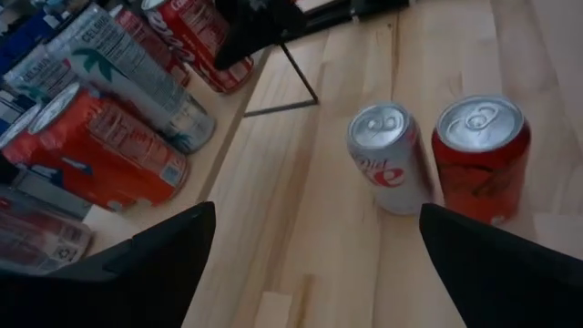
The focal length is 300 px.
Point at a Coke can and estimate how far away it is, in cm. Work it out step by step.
Pixel: (383, 139)
Edges: (358, 168), (424, 152)
Apparent size = √((424 - 358)² + (168 - 152)²) = 68 px
Real size ≈ 6.2 cm
Distance from the camera = focal length × real size / apparent size = 300 × 6.2 / 68 = 27.4 cm
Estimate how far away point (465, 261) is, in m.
0.084
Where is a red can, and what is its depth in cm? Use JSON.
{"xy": [480, 138], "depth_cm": 21.0}
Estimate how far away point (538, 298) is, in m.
0.062
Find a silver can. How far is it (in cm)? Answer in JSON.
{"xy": [106, 57], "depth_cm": 23.9}
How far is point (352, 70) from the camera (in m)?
0.524
